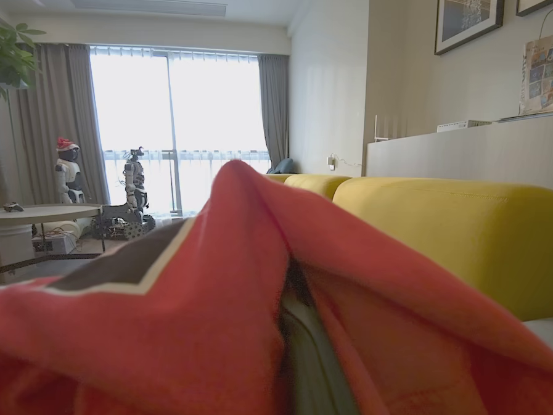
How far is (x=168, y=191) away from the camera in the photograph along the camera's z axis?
3883mm

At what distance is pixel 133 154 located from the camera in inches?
127.91

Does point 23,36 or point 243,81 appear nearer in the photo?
point 23,36

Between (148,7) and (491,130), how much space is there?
380.8 cm

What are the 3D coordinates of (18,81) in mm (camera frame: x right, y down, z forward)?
(-2133, -1040, 2449)

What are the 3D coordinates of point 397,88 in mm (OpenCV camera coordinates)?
(842, -826, 2150)

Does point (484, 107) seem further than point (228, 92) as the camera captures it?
No

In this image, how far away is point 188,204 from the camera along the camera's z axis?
155.72 inches

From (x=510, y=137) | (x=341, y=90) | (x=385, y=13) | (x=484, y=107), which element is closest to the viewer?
(x=510, y=137)

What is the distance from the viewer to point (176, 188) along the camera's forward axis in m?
3.900

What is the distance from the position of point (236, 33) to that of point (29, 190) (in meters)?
3.039

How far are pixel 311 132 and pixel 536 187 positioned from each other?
2531 mm

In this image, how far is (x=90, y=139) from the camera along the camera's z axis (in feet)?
11.227

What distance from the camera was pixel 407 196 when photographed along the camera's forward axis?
1159 millimetres

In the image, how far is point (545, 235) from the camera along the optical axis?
76.7 cm

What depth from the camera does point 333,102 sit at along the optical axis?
8.726ft

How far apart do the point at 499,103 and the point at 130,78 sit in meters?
3.772

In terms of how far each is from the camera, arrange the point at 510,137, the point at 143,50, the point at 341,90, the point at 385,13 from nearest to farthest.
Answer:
the point at 510,137, the point at 385,13, the point at 341,90, the point at 143,50

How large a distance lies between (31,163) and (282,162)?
276.7 centimetres

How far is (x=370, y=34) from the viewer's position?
2097mm

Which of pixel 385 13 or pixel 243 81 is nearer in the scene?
pixel 385 13

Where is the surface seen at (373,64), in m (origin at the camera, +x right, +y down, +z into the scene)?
(0.664, -0.977, 2.113)

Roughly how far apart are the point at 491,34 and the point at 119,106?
3674 mm
